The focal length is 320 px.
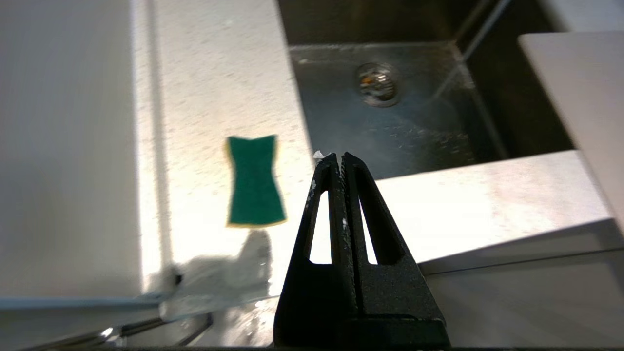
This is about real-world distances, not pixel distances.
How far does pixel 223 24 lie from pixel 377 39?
0.440 metres

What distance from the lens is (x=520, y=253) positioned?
0.716m

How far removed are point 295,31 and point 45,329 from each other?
614 mm

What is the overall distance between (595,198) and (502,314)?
0.484 m

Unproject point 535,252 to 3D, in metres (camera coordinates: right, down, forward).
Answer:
(0.482, 0.152, 0.671)

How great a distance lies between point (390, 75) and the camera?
713 millimetres

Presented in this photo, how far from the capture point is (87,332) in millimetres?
234

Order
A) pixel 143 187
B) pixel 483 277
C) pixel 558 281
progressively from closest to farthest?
pixel 143 187
pixel 558 281
pixel 483 277

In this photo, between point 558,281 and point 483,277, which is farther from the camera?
point 483,277

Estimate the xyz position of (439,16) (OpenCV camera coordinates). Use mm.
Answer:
(281, -359, 678)

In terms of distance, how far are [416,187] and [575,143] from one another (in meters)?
0.278

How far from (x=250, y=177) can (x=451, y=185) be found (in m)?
0.239

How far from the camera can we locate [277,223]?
0.315 m

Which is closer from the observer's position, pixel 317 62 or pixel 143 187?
pixel 143 187

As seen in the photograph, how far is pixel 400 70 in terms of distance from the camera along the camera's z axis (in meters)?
0.723

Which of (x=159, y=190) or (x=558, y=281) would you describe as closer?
(x=159, y=190)

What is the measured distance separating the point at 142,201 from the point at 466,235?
33.8 centimetres

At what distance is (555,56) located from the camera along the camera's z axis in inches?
19.81

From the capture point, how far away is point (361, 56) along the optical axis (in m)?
0.713

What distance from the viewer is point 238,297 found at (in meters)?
0.291

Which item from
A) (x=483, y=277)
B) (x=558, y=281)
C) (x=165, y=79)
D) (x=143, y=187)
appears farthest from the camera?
(x=483, y=277)

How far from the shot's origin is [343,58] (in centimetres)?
70.2

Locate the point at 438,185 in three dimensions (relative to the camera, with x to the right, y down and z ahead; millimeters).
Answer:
(153, 5, 377)
